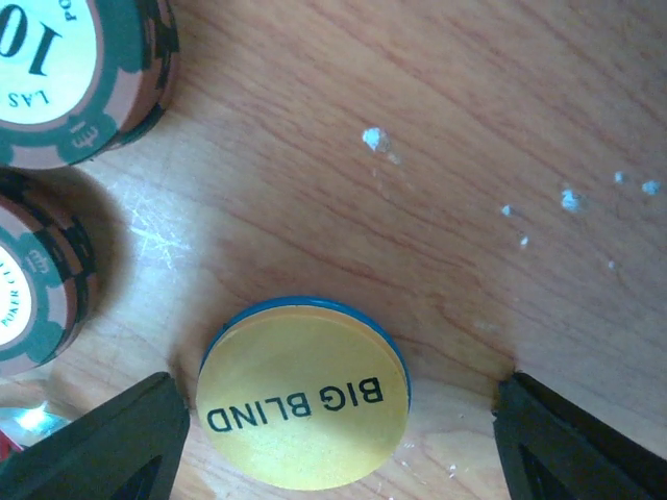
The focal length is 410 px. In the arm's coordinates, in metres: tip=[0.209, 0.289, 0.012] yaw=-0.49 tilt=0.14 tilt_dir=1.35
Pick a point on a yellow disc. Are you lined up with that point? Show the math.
Yellow disc: pixel (304, 385)
Where the gripper would land: (338, 394)
Error right in the image ≈ -0.007 m
Error up in the image ≈ 0.007 m
Image right, in the arm's axes = (cos(yaw), sin(yaw)) = (cos(-0.49), sin(-0.49)) = (0.882, -0.471)
Image up, in the arm's axes = (-sin(yaw), cos(yaw)) = (0.471, 0.882)
Move = error right · image right + error up · image up = -0.007 · (0.882, -0.471) + 0.007 · (0.471, 0.882) = (-0.003, 0.009) m
Target = tip + move = (0.209, 0.289) + (-0.003, 0.009) = (0.206, 0.298) m
Distance to move = √((-0.003)² + 0.009²) = 0.009 m
Lined up (within 0.02 m)? 0.009 < 0.02, so yes
